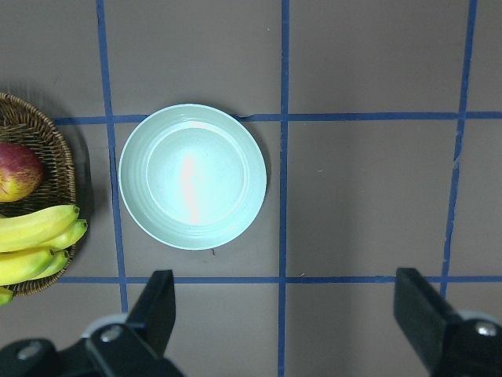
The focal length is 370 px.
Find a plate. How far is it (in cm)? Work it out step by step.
Location: (192, 173)
Edges: (125, 143), (258, 210)
Span in the image = √((258 − 125)² + (210 − 143)²) = 149 px
True span ≈ 19.7 cm
Distance from the camera = focal length × true span ÷ span in the image = 370 × 19.7 ÷ 149 = 48.9 cm
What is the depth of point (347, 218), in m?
0.524
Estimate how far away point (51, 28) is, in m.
0.476
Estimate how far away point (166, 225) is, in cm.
51.9
